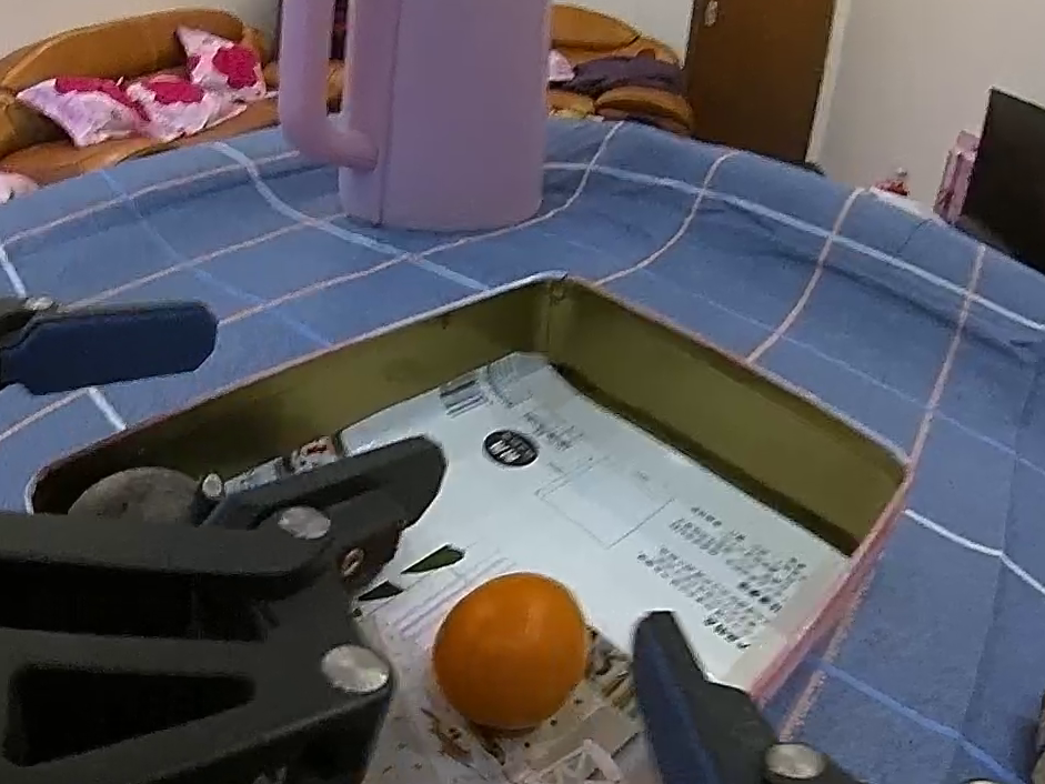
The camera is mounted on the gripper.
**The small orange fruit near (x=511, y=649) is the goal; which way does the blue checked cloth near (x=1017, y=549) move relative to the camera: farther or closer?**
closer

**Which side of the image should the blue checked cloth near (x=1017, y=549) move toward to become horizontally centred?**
left

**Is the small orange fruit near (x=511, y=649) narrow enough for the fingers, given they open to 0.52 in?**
no

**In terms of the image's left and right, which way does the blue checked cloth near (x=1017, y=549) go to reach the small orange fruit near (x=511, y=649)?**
left

